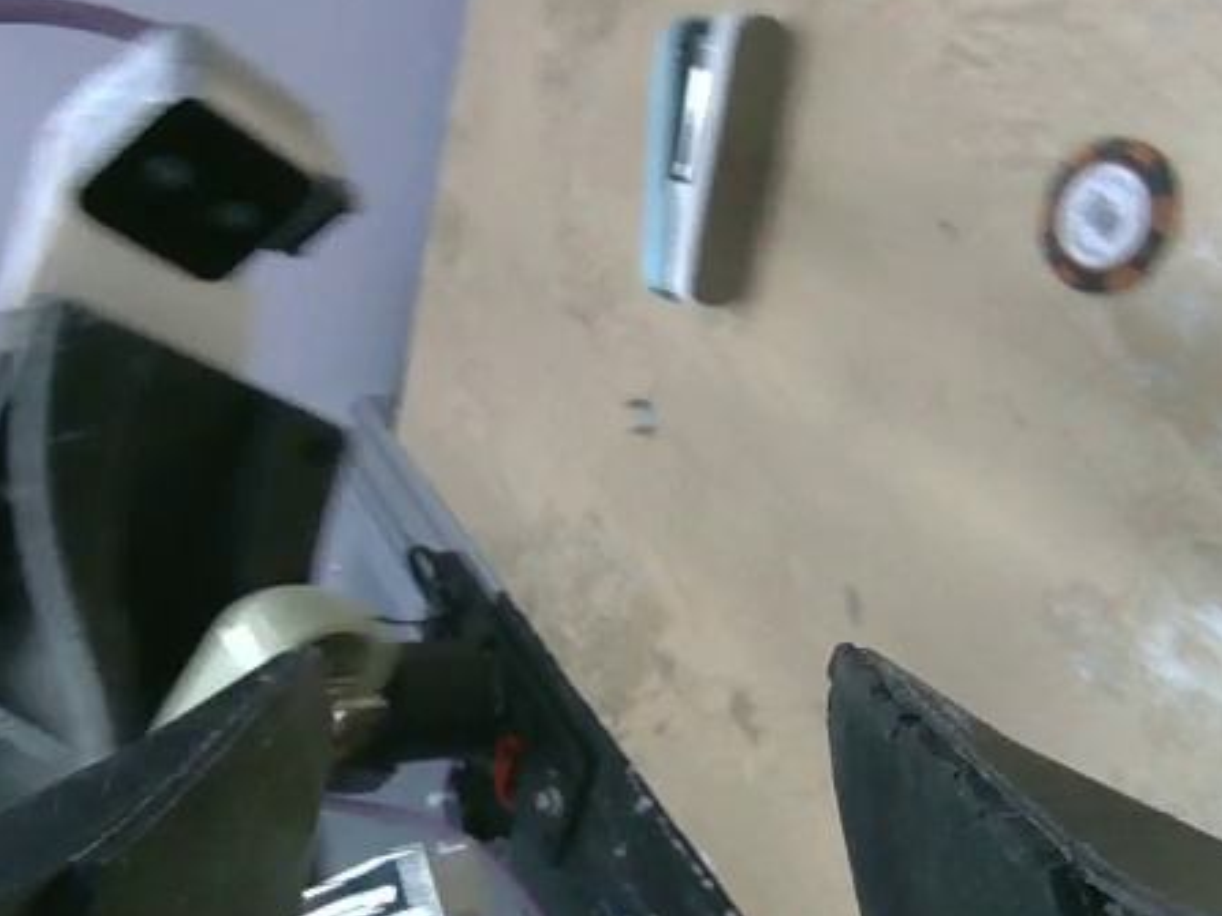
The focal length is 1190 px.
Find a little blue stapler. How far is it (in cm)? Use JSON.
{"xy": [717, 86], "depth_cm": 41.5}
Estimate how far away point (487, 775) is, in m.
0.64
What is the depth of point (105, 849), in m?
0.08
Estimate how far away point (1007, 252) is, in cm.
34.1
